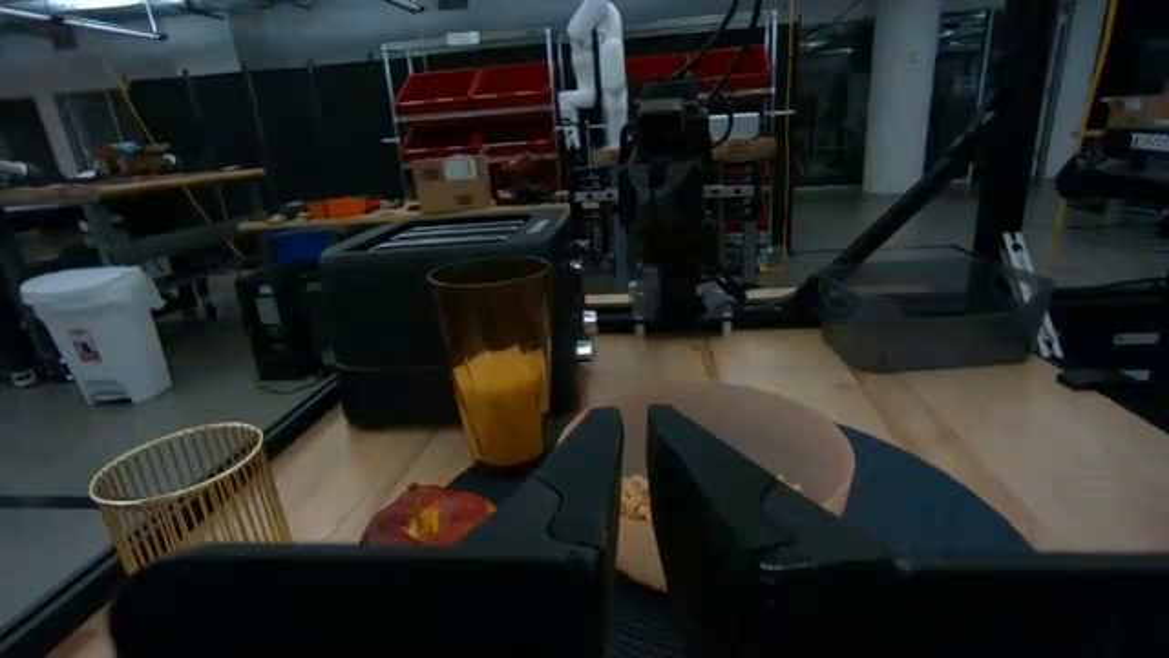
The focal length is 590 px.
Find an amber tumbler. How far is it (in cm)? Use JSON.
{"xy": [488, 289], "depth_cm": 41.1}
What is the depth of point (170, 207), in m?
3.58
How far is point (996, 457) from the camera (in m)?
0.45
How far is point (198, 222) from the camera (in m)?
3.71
